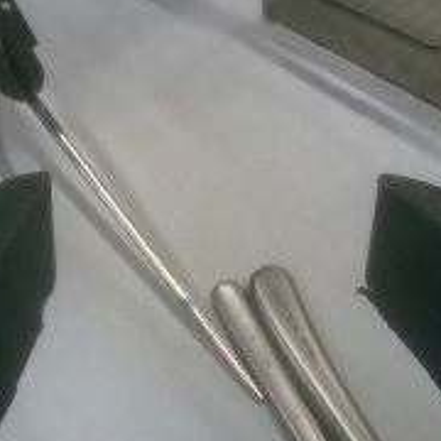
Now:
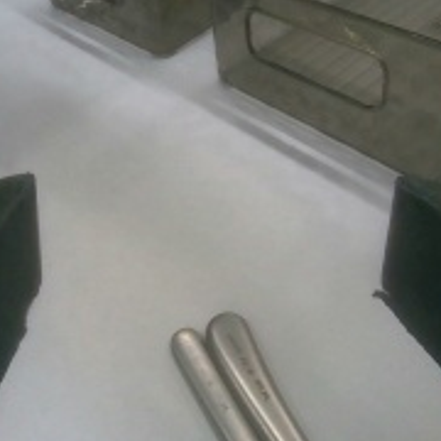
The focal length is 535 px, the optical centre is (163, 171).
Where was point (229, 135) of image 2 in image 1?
[273, 76]
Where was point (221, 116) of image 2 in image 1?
[265, 55]
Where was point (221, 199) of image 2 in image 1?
[264, 145]
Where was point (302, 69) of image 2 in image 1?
[355, 4]
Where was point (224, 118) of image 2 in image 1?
[267, 57]
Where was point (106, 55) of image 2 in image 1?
out of view
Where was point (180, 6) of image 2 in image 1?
out of view
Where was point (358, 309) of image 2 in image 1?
hidden
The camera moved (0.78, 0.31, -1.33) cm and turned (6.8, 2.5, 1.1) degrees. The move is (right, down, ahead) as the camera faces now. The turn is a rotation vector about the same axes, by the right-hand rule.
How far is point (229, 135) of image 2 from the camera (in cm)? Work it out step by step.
Match in image 1: (273, 76)
Lens distortion: small
Without the rotation = (273, 76) rotated by (-6.8, -2.5, -1.1) degrees = (246, 139)
Shift in x = 246 - 229 = 17 px
Pixels from centre = 246 - 163 = 83 px
Depth = (focal length * move right - pixels from centre * move ahead) / shift = (535 * 0.78 - 83 * (-1.33)) / 17 = (417.3 - (-110.39)) / 17 = 527.69 / 17 = 31.0 cm
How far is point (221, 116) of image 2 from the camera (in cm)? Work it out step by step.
Match in image 1: (265, 55)
Lens distortion: small
Without the rotation = (265, 55) rotated by (-6.8, -2.5, -1.1) degrees = (238, 119)
Shift in x = 238 - 221 = 17 px
Pixels from centre = 238 - 163 = 75 px
Depth = (focal length * move right - pixels from centre * move ahead) / shift = (535 * 0.78 - 75 * (-1.33)) / 17 = (417.3 - (-99.75)) / 17 = 517.05 / 17 = 30.4 cm
